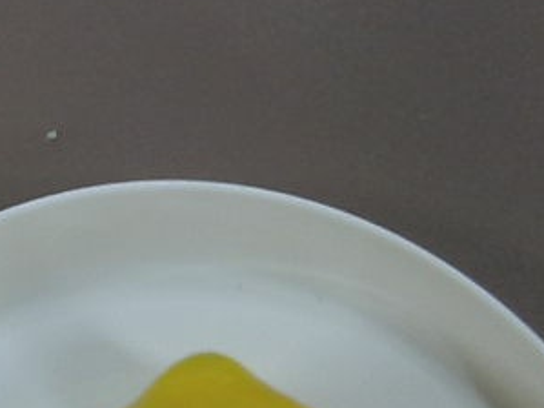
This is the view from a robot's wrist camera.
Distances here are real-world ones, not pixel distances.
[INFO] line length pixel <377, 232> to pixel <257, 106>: 4.2 centimetres
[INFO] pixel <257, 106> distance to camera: 18.7 centimetres
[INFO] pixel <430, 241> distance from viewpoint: 18.3 centimetres
